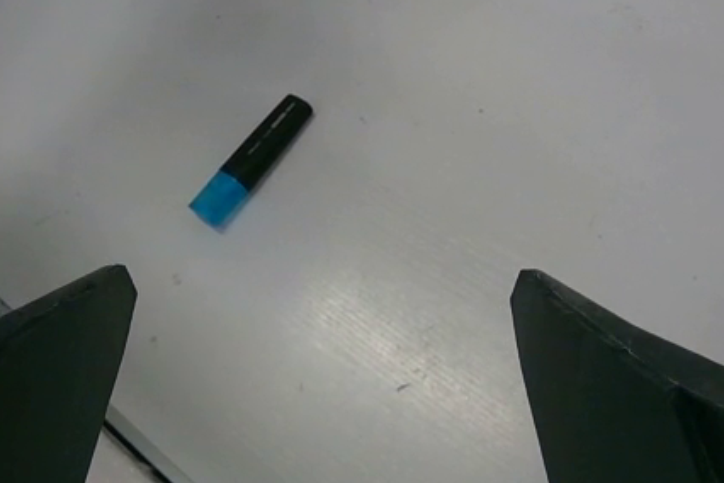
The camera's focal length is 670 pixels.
The marker @ (230, 187), left or right of the fingertips, and how much (inches)?
left 2.8 in
What distance along the pointing axis separates the jaws from the marker @ (230, 187) (inches)?
approximately 8.0 in
